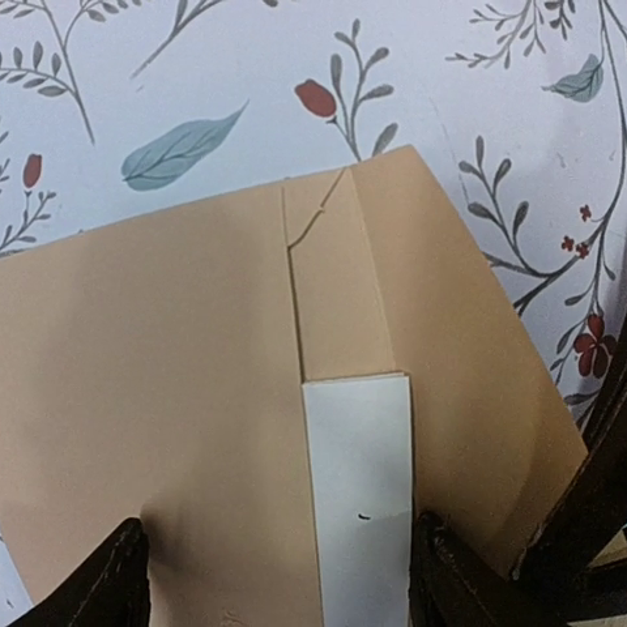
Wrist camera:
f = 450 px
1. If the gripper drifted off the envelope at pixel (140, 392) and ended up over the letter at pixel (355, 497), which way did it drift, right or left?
right
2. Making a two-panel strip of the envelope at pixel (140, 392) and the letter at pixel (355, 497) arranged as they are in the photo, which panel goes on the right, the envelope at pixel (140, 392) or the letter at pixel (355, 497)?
the letter
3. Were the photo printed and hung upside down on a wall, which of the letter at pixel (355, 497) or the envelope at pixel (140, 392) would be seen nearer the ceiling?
the letter
